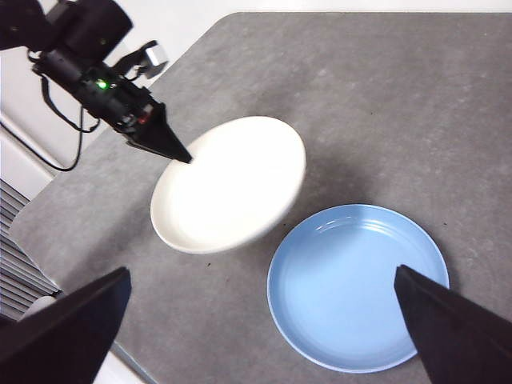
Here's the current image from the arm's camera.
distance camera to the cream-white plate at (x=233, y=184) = 44cm
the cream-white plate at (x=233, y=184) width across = 19cm
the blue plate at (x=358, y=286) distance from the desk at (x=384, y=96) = 33cm
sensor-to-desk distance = 59cm
